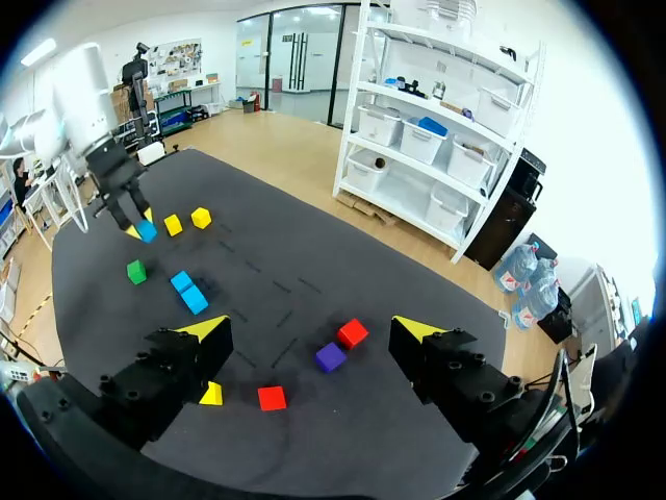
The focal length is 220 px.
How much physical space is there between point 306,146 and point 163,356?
2653 millimetres

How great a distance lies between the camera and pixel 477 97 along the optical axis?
1.005 m

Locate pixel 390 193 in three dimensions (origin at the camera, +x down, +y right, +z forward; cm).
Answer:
(-38.6, 55.7, 162.3)

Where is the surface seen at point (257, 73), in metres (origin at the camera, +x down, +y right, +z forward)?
(-3.009, -1.092, 2.941)

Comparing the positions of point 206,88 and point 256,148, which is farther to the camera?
point 206,88

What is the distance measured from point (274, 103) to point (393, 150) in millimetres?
3098

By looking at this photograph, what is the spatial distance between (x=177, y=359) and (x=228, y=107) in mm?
4481

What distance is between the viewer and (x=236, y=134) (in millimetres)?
2535

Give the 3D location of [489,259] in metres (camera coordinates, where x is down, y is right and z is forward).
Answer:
(0.133, 1.324, 1.331)

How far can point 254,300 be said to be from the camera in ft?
1.107

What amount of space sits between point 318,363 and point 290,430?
0.107 m

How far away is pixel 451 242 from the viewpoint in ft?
4.502

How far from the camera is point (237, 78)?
10.326 feet

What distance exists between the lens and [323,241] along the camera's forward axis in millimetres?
443

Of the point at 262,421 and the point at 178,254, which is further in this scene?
the point at 178,254

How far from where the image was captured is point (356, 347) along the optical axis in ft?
0.982

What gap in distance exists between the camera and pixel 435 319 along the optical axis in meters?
0.338

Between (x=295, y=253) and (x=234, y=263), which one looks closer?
(x=234, y=263)

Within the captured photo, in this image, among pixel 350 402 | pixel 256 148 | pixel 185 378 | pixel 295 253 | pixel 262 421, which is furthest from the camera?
pixel 256 148

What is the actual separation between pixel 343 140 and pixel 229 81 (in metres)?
3.139

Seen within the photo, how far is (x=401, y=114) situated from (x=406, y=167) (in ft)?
1.627

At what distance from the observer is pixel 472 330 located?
320mm

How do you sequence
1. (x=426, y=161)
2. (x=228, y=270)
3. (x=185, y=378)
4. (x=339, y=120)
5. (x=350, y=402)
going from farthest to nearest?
(x=339, y=120)
(x=426, y=161)
(x=228, y=270)
(x=350, y=402)
(x=185, y=378)
